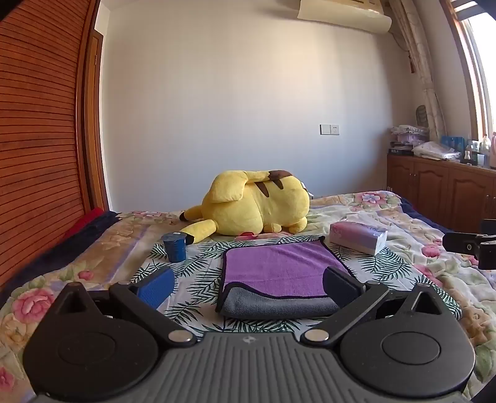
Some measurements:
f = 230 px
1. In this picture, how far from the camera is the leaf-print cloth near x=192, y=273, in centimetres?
It's roughly 51.8 cm from the lens.
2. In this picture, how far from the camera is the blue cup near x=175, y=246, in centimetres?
It's roughly 56.1 cm from the lens.
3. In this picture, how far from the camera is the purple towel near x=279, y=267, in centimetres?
It's roughly 52.3 cm from the lens.
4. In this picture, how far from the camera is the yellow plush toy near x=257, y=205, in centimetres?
It's roughly 78.7 cm from the lens.
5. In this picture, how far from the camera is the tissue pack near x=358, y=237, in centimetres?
It's roughly 56.9 cm from the lens.
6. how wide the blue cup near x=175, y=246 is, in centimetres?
I'd estimate 5.7 cm.
